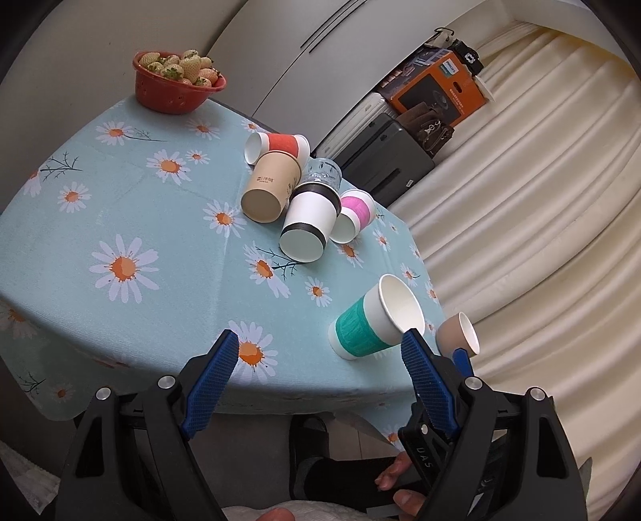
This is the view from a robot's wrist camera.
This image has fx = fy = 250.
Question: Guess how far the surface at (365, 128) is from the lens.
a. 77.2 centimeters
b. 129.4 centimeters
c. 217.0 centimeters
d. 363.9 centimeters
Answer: b. 129.4 centimeters

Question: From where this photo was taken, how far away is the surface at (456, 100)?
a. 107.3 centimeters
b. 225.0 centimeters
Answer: a. 107.3 centimeters

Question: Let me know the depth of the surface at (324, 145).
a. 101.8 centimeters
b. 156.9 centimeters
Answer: b. 156.9 centimeters

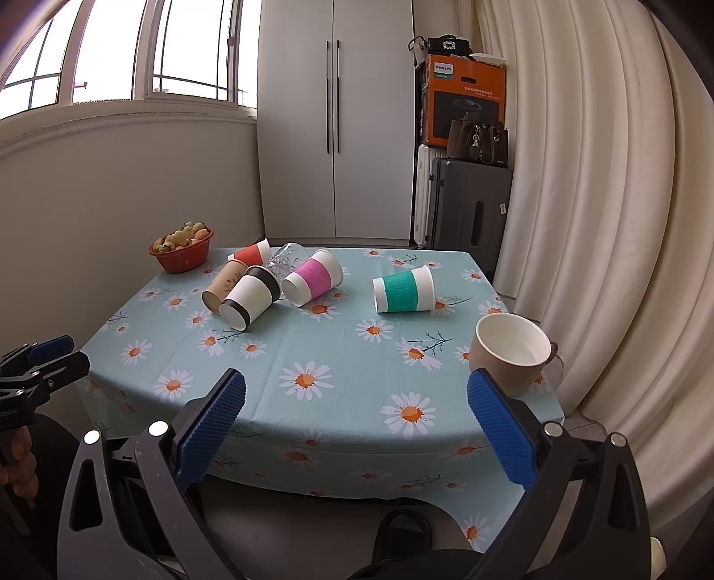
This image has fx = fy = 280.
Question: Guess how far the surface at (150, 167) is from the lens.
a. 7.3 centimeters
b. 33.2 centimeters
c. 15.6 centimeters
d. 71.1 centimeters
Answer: d. 71.1 centimeters

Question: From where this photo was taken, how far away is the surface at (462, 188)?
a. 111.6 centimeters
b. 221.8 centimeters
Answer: a. 111.6 centimeters

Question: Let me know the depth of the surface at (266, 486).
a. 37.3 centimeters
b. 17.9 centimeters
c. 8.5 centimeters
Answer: a. 37.3 centimeters

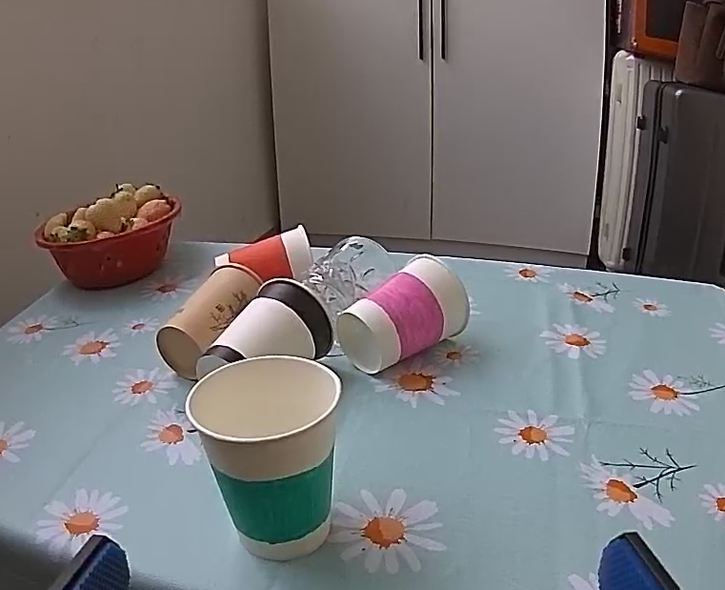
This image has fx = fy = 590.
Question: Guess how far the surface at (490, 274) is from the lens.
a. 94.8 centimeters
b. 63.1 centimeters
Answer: b. 63.1 centimeters

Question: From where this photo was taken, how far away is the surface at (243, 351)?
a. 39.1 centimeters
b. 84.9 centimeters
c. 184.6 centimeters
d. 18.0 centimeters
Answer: a. 39.1 centimeters

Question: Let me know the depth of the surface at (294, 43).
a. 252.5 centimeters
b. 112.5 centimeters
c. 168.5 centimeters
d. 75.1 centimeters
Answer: c. 168.5 centimeters

